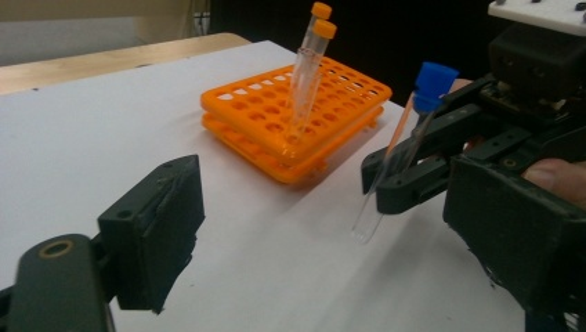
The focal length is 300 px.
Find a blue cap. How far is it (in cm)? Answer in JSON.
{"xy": [436, 78], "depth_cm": 13.8}
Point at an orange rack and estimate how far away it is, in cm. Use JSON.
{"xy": [246, 107], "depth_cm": 29.9}
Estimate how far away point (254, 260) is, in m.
0.225
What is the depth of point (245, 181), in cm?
28.6
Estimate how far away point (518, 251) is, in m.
0.070
